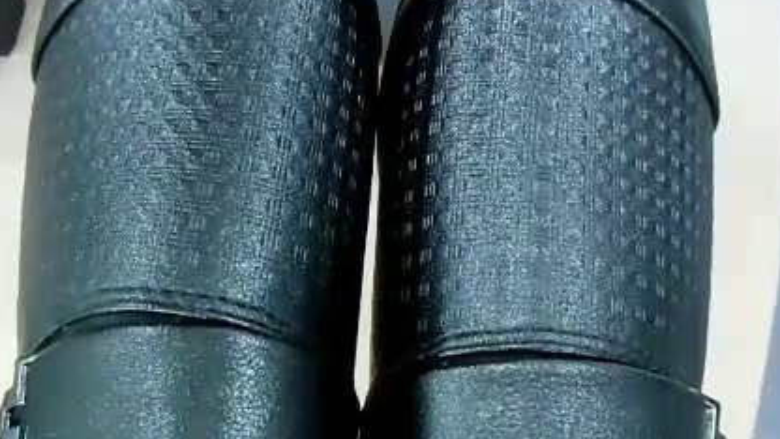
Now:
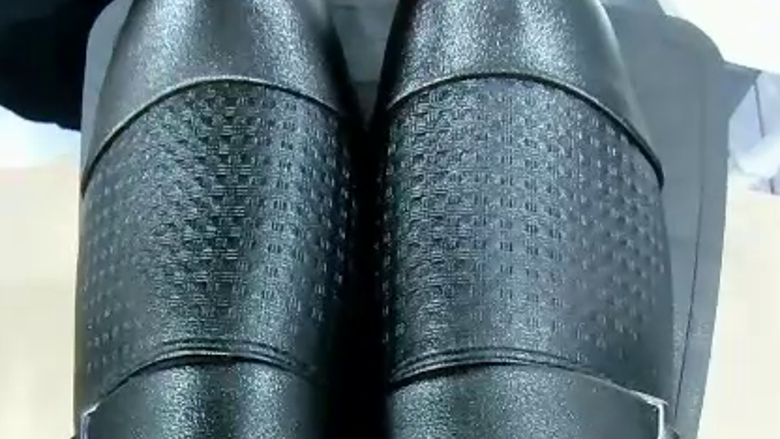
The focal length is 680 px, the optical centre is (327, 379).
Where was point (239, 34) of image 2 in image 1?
out of view
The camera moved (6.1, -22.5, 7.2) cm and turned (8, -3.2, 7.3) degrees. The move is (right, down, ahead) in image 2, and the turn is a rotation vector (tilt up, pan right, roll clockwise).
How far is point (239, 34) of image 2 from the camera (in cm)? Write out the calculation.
In image 1: out of view, so can't triangulate
Depth ≈ 13.9 cm
